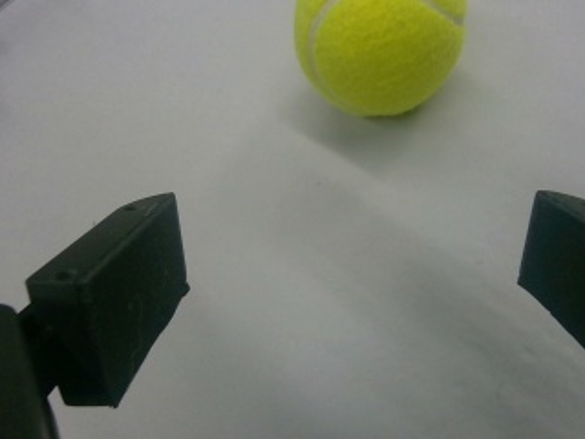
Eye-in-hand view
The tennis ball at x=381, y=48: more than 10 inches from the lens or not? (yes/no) no
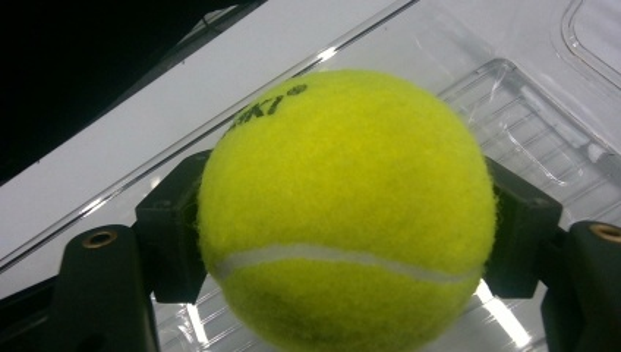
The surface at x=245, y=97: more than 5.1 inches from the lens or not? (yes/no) yes
